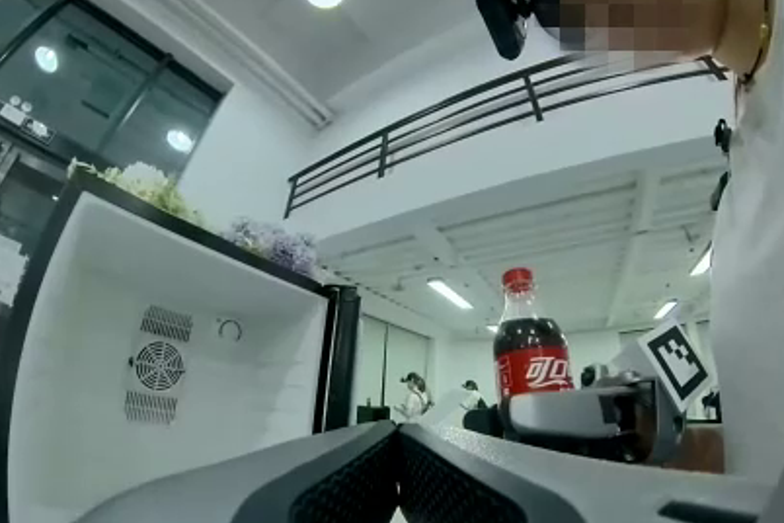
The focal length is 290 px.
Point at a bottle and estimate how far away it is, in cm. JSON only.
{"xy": [531, 348], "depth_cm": 22.1}
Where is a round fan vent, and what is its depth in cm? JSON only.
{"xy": [158, 365], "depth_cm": 40.1}
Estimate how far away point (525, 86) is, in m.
2.194
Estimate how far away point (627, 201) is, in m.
2.204
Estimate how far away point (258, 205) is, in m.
3.430
